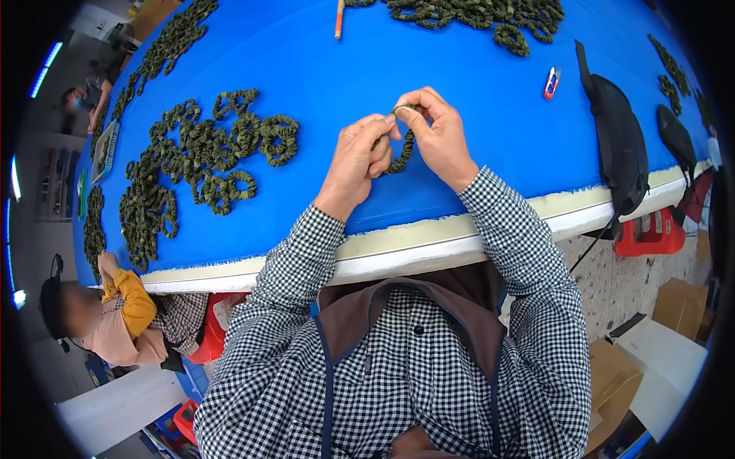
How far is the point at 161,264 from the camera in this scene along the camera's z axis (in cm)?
45.9

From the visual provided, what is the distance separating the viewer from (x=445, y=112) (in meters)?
0.227

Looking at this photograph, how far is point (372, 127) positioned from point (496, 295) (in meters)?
0.423

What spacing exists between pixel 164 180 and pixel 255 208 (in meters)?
0.337

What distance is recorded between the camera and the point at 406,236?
334 millimetres

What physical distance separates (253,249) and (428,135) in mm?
355

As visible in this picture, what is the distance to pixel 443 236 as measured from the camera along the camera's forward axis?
0.325 m

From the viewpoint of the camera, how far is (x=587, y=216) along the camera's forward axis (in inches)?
10.32

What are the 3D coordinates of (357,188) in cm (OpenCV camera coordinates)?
(-1.4, -4.1, 26.9)

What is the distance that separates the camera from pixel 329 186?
10.30 inches

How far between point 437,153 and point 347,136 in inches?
4.14

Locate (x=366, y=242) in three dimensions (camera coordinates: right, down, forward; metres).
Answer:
(-0.004, 0.026, 0.344)

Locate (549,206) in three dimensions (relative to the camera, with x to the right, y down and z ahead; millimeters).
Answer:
(280, -28, 285)

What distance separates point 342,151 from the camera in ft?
0.824

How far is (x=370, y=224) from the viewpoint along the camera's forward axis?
34.2cm

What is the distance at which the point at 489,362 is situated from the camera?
19.7cm

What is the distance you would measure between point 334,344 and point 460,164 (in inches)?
9.13

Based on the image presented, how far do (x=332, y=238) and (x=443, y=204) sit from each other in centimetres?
16.3
